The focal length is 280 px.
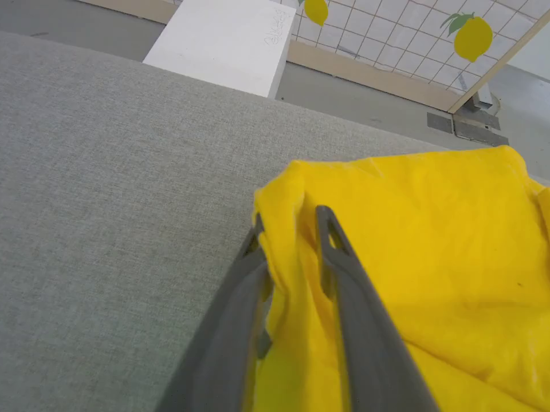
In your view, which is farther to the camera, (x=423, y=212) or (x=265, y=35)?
(x=265, y=35)

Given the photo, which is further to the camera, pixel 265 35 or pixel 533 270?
pixel 265 35

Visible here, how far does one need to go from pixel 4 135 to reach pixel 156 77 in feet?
0.33

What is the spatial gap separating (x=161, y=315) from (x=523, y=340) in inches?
7.30

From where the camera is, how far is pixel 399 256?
0.525ft

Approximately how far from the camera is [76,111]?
181mm

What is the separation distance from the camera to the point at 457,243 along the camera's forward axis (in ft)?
0.56

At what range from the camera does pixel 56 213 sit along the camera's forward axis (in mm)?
151

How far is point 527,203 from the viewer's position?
188 mm

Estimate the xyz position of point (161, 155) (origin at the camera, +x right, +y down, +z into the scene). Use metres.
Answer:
(-0.070, -0.032, 0.175)

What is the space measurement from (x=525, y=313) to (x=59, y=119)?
1.006ft

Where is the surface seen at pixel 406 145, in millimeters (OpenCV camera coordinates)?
(107, -50, 220)

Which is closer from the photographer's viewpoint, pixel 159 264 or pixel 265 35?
pixel 159 264

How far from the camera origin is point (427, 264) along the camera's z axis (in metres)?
0.16

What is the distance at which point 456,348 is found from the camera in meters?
0.14

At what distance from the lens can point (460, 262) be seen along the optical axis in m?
0.17

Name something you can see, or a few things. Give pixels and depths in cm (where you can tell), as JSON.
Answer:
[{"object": "tiled wall", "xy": [407, 34]}, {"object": "white box", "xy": [223, 39], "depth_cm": 52.4}]

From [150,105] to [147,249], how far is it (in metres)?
0.10
